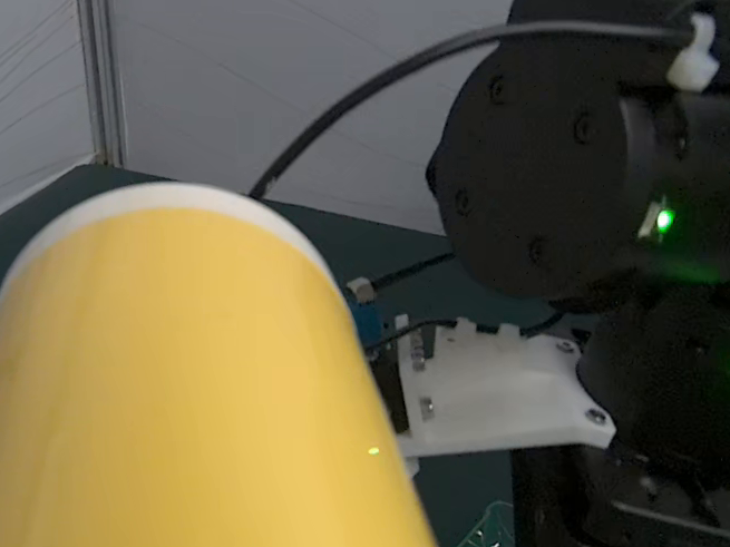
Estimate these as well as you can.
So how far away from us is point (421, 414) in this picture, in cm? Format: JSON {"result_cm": 24.4}
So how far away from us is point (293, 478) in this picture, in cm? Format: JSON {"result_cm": 6.9}
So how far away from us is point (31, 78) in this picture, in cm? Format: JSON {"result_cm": 78.8}
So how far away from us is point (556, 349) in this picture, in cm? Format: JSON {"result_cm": 25.4}
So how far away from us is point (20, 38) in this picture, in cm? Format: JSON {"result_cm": 76.3}
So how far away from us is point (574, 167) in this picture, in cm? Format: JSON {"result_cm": 18.6}
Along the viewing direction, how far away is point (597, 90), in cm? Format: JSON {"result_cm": 18.1}
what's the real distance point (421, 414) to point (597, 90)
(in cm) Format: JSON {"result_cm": 10.6}
